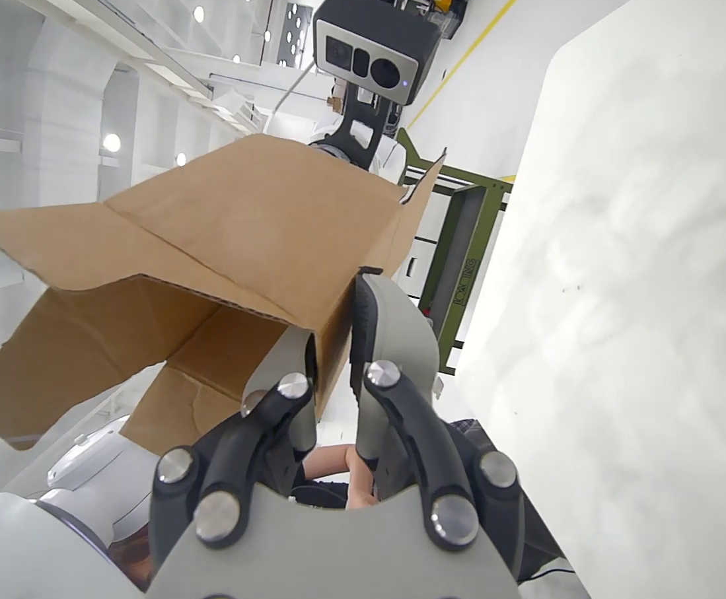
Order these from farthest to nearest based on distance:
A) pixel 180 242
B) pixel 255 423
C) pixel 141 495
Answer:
pixel 141 495
pixel 180 242
pixel 255 423

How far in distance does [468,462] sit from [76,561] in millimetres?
354

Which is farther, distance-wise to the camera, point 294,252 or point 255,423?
point 294,252

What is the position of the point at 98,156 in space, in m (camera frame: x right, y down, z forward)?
(-3.171, -1.717, 3.490)

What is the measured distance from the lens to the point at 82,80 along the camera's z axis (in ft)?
10.154

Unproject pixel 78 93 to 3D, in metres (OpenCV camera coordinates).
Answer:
(-3.105, -2.259, 3.088)

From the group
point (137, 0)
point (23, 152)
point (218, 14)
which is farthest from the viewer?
point (218, 14)

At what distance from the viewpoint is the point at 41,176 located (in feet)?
9.806

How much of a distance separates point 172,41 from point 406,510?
19.614 feet

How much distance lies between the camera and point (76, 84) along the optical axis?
3.038 meters

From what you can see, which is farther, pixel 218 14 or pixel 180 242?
pixel 218 14

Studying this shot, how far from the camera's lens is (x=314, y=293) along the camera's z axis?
0.108 meters

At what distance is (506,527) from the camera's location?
0.063m

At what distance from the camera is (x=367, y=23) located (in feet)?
0.530

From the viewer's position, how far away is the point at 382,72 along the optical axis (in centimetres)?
17.6

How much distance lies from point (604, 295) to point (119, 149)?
5219 mm

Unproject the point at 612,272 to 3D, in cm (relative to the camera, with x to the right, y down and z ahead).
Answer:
(25.8, -2.8, 32.8)

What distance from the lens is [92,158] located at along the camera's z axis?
3.441 m

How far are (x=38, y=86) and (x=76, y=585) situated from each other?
14.951 feet

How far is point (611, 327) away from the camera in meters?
0.319

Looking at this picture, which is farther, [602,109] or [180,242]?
[602,109]

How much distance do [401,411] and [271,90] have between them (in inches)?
224.53

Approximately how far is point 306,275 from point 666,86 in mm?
409
